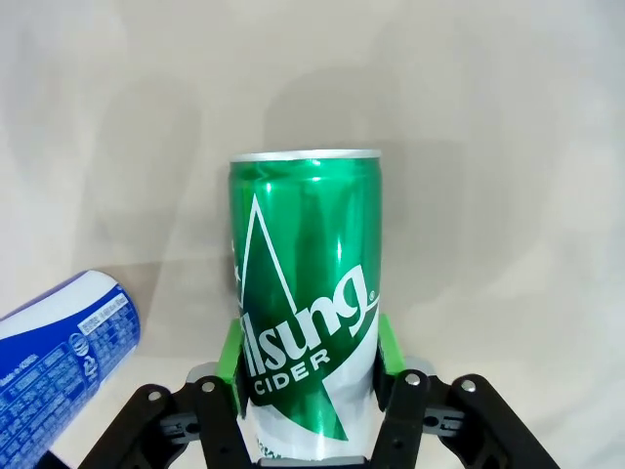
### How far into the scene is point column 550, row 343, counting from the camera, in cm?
16.0 centimetres.

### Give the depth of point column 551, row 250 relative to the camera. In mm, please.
147 millimetres.

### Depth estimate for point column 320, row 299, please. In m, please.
0.104 metres.

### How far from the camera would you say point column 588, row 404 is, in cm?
17.1 centimetres.

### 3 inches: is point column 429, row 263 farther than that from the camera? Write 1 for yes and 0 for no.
1

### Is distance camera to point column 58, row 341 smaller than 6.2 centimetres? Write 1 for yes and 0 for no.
0

